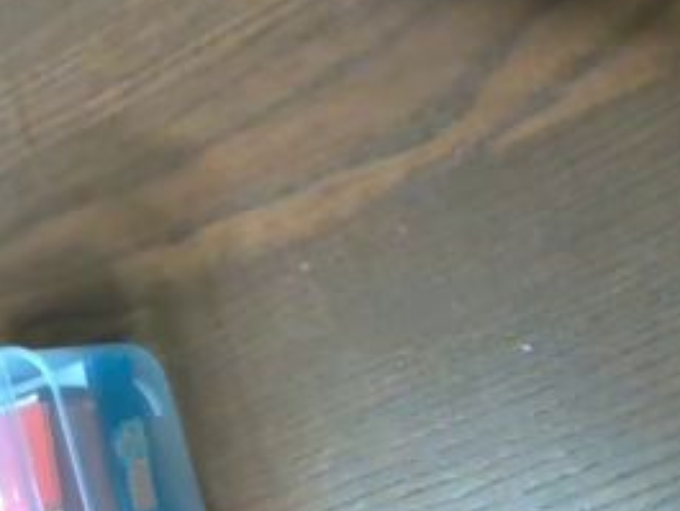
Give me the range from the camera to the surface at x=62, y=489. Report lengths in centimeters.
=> 25.8 centimeters
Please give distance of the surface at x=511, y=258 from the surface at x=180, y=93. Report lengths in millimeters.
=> 139 millimeters
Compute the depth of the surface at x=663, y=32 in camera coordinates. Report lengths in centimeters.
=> 25.3 centimeters
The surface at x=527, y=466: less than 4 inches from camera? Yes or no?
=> no
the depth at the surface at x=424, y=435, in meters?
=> 0.279 meters
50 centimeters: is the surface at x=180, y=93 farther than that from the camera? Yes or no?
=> no
